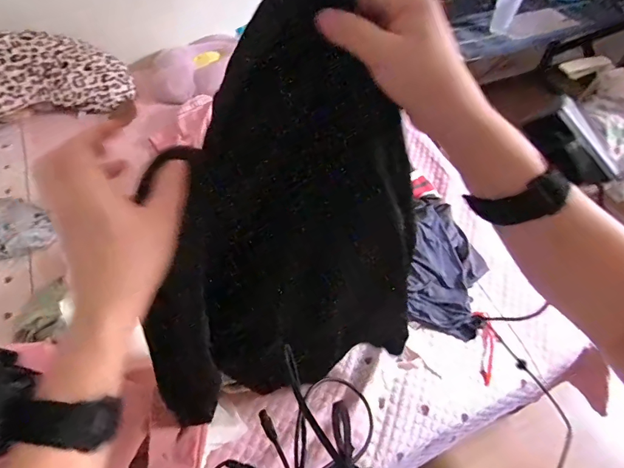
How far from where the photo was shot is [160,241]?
27.9cm

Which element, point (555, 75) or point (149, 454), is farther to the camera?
point (555, 75)

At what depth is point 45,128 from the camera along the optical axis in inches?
52.14

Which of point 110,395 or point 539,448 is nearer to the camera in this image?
point 110,395

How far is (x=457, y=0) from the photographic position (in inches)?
69.02

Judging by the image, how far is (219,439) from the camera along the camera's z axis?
798mm

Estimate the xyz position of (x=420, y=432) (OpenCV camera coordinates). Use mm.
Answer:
(212, 384, 845)

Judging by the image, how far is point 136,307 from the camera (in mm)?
267

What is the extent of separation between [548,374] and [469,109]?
0.880 metres

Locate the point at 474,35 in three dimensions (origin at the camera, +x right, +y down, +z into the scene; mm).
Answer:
(669, -820, 1642)

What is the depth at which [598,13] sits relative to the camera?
2.007 m

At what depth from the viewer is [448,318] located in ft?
3.196

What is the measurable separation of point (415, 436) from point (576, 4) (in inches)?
90.54

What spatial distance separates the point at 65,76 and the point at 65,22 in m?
0.304

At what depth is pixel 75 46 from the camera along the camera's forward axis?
1.310 metres

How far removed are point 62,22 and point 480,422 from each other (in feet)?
5.863

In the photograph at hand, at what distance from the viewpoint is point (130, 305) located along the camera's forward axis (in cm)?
26.4

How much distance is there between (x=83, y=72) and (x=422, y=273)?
1242 millimetres

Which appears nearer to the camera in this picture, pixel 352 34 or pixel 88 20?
pixel 352 34

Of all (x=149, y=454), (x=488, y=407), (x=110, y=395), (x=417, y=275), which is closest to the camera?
(x=110, y=395)

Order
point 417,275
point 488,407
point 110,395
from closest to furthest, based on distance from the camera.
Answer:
point 110,395, point 488,407, point 417,275

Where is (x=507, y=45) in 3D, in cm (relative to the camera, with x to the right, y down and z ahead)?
(75.9, -73.7, 155.3)

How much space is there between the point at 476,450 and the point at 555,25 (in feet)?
5.639
